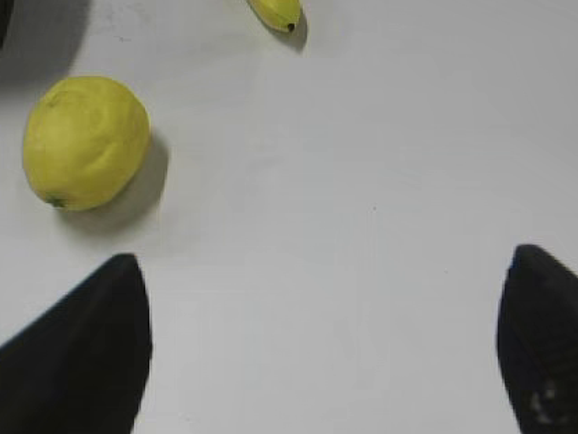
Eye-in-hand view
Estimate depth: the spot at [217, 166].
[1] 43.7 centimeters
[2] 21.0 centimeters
1
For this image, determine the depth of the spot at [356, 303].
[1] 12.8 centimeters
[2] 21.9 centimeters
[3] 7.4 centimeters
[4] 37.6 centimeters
4
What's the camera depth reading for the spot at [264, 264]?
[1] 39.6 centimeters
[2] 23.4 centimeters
1
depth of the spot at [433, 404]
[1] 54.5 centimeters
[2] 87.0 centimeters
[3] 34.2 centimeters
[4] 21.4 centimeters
3
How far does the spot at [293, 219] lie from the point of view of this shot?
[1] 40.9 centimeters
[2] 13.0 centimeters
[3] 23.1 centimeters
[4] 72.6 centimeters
1
